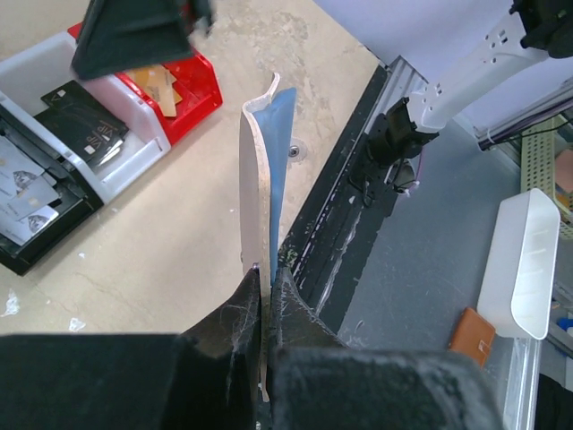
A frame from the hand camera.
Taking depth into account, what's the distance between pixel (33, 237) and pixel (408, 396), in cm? It's about 46.5 cm.
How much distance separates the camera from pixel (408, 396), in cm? The camera is 3.0 cm from pixel (408, 396).
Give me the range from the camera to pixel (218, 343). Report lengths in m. About 0.075 m.
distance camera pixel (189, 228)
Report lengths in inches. About 20.1 in from the camera.
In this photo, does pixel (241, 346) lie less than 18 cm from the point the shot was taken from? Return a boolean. true
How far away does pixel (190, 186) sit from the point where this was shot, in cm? It's roughly 52.8 cm from the lens.
